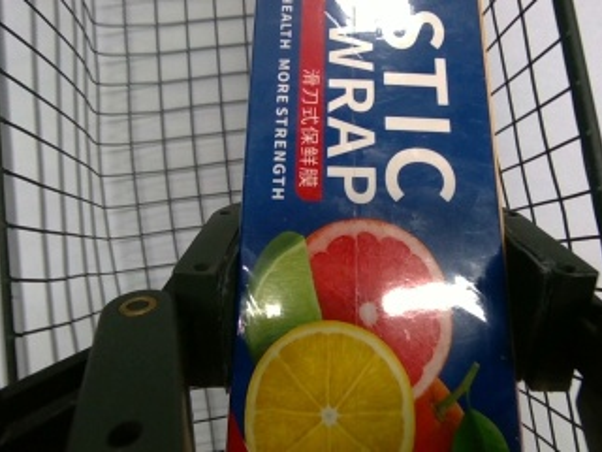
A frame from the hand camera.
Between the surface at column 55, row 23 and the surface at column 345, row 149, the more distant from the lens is the surface at column 55, row 23.
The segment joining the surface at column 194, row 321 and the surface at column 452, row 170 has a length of 60 mm.
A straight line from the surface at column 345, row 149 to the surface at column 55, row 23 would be 184 mm long.
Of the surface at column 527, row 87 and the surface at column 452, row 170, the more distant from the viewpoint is the surface at column 527, row 87.
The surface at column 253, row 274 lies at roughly 81 mm from the camera.
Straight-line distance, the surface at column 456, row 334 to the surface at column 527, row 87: 159 mm.
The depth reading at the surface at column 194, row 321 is 78 mm.
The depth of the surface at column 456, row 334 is 76 mm.
